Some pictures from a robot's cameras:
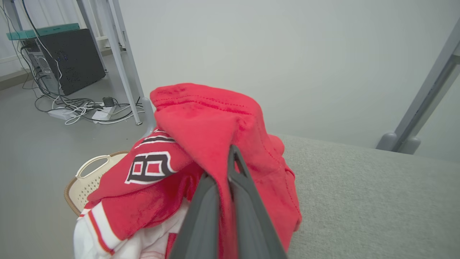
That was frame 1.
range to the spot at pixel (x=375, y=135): 0.59 meters
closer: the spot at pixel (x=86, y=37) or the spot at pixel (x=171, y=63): the spot at pixel (x=171, y=63)
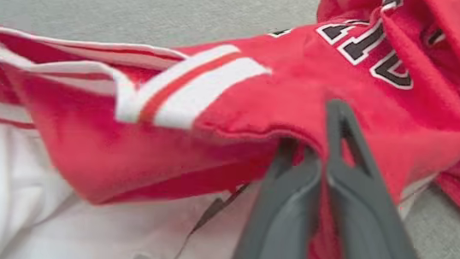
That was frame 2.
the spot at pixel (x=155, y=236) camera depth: 0.20 meters
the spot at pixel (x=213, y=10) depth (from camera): 0.34 meters
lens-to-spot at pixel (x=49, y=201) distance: 0.20 meters
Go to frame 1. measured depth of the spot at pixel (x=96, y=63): 1.60 meters
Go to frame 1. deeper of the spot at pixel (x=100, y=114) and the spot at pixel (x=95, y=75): the spot at pixel (x=95, y=75)
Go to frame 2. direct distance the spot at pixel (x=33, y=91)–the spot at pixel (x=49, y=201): 0.05 meters
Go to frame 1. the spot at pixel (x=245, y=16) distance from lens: 0.52 meters
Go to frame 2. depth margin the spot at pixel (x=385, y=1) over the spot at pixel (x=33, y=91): 0.03 meters
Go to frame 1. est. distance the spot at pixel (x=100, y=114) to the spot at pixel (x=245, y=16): 1.39 meters
